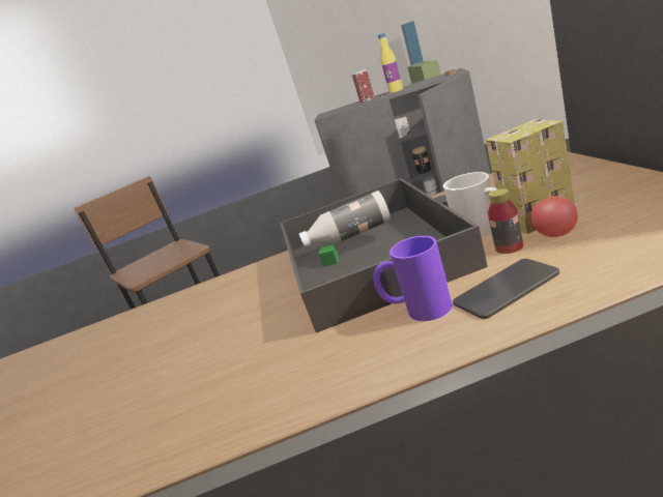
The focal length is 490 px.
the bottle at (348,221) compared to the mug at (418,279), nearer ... The mug.
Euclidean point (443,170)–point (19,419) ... 1524 millimeters.
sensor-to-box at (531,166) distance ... 822 millimeters.
